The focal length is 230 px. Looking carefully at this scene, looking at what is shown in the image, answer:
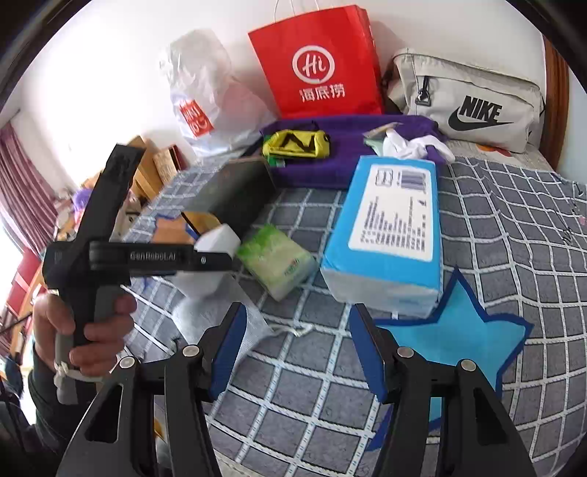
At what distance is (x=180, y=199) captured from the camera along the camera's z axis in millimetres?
428

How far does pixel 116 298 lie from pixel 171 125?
0.838 metres

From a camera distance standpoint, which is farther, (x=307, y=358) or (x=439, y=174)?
(x=439, y=174)

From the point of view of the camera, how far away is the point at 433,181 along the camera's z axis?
18.5 centimetres

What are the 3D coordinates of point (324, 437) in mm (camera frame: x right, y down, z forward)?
(20, 143, 127)

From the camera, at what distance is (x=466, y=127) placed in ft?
0.939

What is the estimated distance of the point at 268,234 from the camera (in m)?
0.242

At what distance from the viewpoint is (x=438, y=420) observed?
10.5cm

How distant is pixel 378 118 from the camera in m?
0.367

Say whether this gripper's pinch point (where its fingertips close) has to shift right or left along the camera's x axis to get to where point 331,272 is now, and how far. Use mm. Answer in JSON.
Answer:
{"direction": "right", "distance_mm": 23}

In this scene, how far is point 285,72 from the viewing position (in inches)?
14.22

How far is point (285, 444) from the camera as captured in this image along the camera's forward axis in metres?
0.129

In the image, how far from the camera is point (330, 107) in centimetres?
39.9

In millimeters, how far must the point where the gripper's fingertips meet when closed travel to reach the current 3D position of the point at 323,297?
82

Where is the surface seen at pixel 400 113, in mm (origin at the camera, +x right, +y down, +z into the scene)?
(218, -291, 382)

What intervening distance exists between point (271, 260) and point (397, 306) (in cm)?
12.2

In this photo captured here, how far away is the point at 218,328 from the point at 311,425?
0.122 meters

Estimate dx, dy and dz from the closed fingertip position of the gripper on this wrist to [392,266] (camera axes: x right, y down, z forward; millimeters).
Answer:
(64, -25, 17)

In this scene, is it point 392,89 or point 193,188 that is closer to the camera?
point 392,89

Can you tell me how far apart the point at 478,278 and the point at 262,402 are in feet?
0.752

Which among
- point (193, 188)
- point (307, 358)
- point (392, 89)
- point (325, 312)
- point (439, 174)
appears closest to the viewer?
point (307, 358)

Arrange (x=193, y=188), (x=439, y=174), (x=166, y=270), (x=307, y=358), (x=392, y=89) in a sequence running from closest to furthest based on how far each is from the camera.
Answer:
(x=166, y=270), (x=307, y=358), (x=439, y=174), (x=392, y=89), (x=193, y=188)

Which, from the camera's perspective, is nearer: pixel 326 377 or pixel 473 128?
pixel 326 377

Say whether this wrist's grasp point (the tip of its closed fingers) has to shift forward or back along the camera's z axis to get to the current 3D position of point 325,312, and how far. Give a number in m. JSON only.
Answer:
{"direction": "forward", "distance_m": 0.068}

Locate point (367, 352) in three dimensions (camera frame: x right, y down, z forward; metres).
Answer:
(0.029, 0.044, 0.086)

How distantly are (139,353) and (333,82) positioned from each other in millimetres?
552

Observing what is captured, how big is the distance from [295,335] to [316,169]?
0.207m
